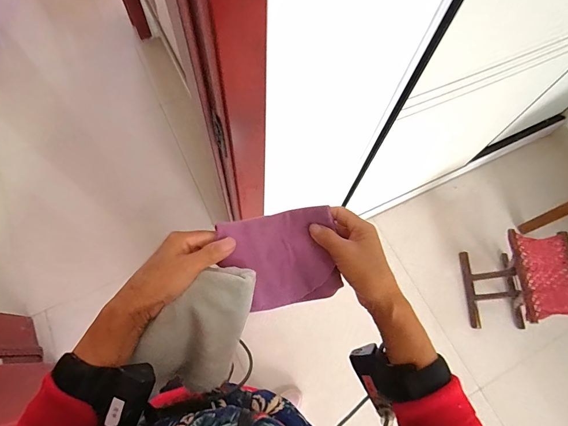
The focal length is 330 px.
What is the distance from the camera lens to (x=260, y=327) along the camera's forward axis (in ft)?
4.506

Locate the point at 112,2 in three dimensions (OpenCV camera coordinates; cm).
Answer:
(-93.7, -115.5, 182.9)

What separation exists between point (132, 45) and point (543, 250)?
6.753 ft

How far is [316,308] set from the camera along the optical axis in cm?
131.6

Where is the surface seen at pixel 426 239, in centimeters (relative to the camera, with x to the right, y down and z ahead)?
(67.0, 12.6, 157.2)

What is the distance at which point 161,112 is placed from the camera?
1.656 meters

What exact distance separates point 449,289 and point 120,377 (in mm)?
1464

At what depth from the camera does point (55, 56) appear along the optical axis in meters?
1.836

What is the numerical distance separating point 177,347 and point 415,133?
1525 millimetres

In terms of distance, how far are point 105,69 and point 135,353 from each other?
179.1 centimetres

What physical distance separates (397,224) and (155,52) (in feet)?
5.046

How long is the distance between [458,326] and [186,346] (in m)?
1.363

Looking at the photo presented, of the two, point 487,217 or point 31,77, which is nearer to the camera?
point 487,217

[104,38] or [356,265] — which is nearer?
[356,265]

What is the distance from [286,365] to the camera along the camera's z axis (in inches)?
51.29

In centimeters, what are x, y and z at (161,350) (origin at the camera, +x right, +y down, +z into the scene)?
(-13.5, 15.1, 36.8)

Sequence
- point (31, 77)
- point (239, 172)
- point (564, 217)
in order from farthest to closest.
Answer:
1. point (31, 77)
2. point (564, 217)
3. point (239, 172)

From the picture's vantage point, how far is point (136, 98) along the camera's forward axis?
1.653m

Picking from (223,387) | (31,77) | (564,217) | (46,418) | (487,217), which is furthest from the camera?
(31,77)

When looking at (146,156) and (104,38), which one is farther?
(104,38)

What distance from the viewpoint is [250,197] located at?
0.717m

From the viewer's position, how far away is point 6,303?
1.281 m

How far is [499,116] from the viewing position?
1.324 metres
